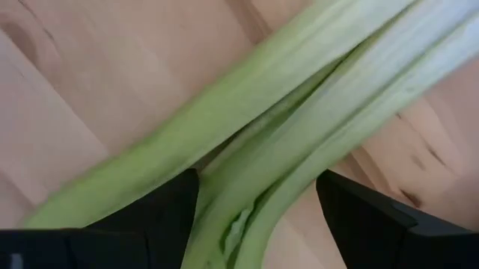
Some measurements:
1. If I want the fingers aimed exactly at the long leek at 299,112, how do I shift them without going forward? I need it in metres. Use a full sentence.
Depth aside, aligning with the long leek at 299,112 needs a move of 0.014 m to the right and 0.030 m up.
